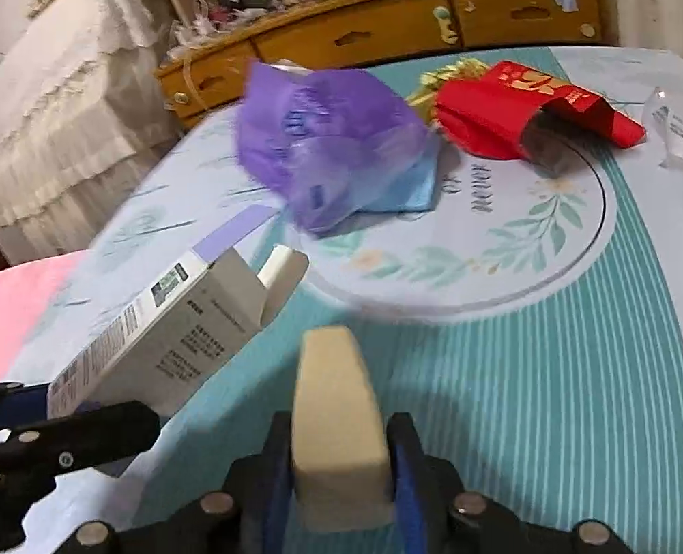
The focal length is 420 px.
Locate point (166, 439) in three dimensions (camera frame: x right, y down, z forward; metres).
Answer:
(-0.084, 0.076, 0.174)

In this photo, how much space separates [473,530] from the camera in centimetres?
6.5

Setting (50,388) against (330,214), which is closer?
(50,388)

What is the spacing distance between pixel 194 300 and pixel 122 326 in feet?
0.100

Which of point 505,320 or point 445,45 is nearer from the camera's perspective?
point 505,320

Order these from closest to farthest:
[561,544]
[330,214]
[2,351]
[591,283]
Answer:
[561,544]
[591,283]
[330,214]
[2,351]

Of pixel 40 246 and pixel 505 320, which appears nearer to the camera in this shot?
pixel 505 320

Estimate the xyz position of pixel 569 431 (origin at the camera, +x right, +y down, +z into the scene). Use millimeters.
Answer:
(80, 52, 122)

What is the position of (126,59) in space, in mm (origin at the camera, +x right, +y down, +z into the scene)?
(-659, -692, 1046)

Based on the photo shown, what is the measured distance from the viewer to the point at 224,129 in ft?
1.589

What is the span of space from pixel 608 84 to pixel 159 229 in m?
0.425

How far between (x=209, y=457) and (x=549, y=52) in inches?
19.64

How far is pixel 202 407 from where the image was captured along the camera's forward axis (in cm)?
18.3

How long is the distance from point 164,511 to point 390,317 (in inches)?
5.26

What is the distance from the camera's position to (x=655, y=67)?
306mm

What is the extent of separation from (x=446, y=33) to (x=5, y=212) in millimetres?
1946

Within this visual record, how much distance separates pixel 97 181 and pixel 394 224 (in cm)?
134.9

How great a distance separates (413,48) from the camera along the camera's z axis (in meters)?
0.841

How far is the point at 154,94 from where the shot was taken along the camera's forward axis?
1.130 metres

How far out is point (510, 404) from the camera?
13.8 cm

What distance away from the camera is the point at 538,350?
5.90 inches

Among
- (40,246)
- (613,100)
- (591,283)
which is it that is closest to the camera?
(591,283)

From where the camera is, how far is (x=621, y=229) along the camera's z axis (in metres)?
0.178
